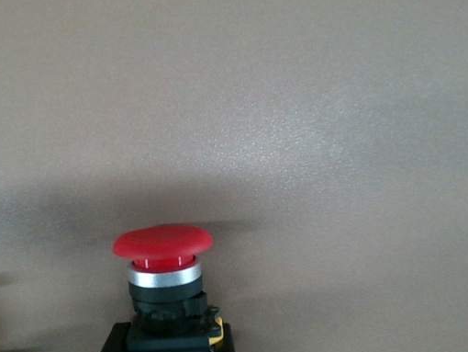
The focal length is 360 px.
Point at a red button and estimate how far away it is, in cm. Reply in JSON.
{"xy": [162, 248], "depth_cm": 14.0}
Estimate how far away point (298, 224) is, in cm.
16.4
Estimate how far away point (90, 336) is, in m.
0.17
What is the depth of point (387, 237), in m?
0.16
